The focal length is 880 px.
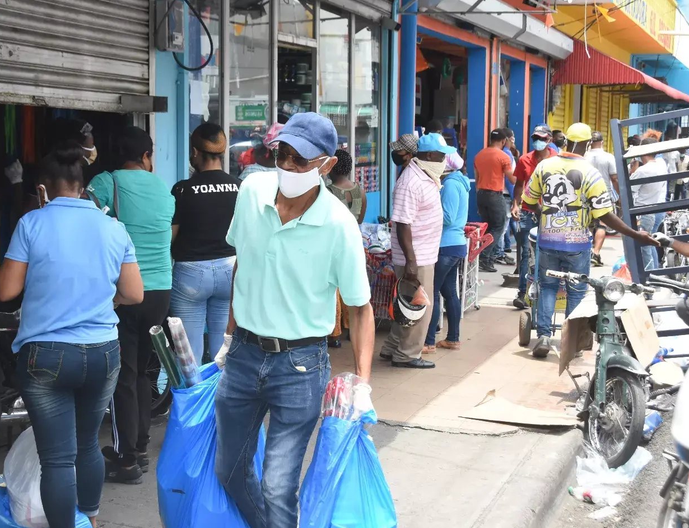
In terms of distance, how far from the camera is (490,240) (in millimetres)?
9182

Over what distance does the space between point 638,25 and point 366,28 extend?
501 inches

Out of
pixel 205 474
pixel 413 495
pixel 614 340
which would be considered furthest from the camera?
pixel 614 340

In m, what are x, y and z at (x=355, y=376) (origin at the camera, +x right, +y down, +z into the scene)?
(0.04, 0.40, 3.18)

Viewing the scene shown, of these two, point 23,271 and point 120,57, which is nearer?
point 23,271

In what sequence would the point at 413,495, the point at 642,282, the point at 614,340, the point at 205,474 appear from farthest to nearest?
the point at 642,282 → the point at 614,340 → the point at 413,495 → the point at 205,474

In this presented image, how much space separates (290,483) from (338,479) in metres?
0.23

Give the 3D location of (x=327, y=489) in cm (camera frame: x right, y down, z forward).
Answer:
(-6, 78, 303)

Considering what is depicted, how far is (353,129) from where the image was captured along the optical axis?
32.4 ft

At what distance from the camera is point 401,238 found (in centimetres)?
681

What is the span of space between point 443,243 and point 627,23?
47.9 ft

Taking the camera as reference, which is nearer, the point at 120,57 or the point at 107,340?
the point at 107,340

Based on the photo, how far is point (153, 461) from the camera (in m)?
5.05

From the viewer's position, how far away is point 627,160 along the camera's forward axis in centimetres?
651

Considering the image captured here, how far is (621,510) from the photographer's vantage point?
4.81m

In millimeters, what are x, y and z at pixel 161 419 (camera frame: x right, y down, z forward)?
(-1202, 1022, 5780)

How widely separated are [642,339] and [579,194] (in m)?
2.00

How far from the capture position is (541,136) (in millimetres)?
11519

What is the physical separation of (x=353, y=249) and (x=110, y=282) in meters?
1.06

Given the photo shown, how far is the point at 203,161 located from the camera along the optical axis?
16.8 ft

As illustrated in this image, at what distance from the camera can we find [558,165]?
7457 mm

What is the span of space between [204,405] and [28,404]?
2.20 ft

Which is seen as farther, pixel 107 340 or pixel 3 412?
pixel 3 412
